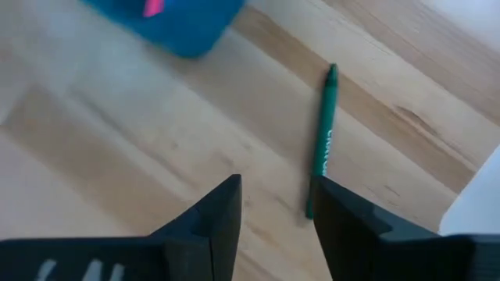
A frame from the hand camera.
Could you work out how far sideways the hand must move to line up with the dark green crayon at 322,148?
28 mm right

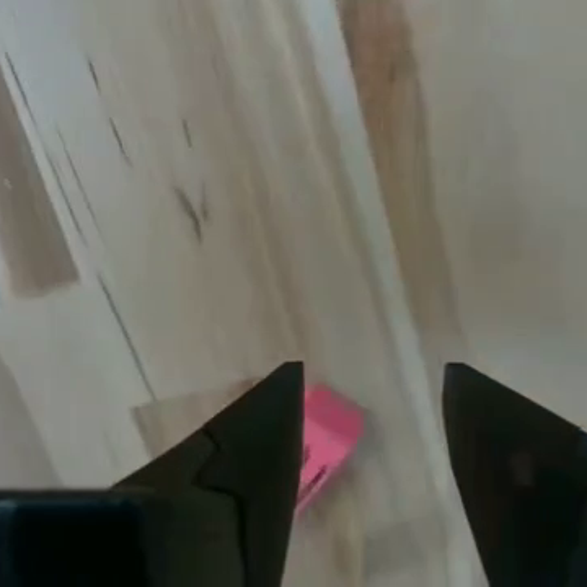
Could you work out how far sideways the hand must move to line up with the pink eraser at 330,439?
12 mm left

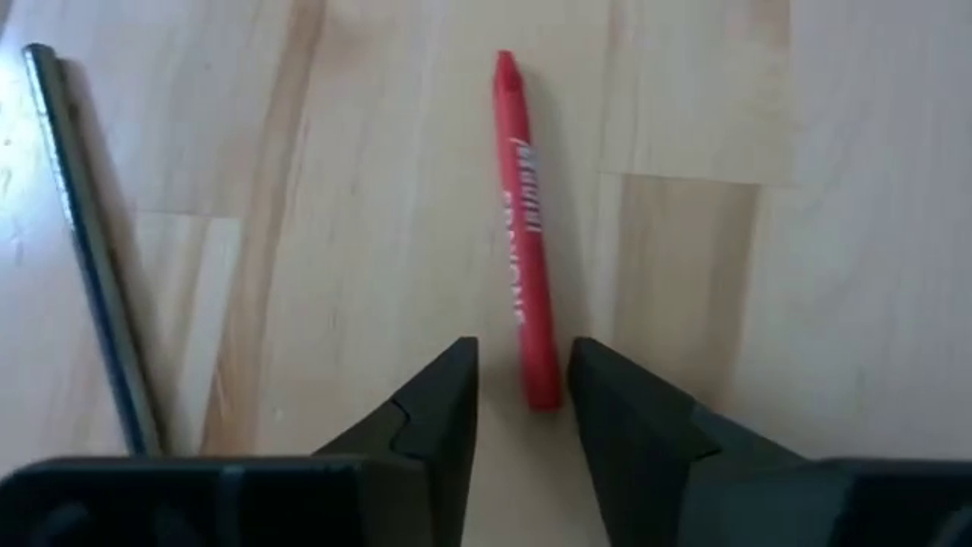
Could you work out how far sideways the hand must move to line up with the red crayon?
3 mm left

